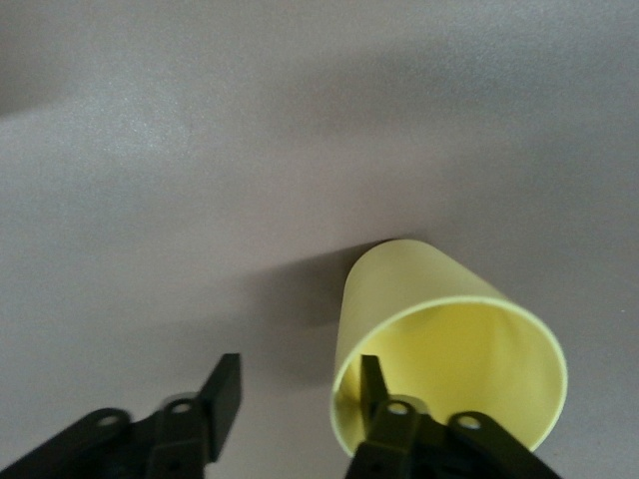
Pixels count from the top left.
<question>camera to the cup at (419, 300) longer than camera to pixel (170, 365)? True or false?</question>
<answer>False.</answer>
